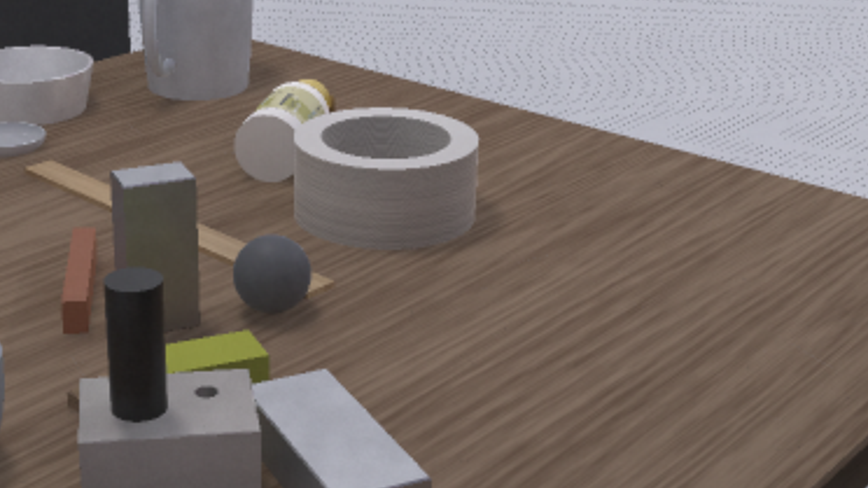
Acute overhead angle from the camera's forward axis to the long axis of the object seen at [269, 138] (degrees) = 9
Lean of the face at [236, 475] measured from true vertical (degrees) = 0
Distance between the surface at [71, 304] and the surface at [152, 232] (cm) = 6
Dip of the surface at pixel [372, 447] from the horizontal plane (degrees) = 0
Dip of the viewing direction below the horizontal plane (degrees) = 23
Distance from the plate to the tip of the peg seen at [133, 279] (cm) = 5
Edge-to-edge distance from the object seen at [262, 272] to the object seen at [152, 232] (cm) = 2
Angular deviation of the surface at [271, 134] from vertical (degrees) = 0
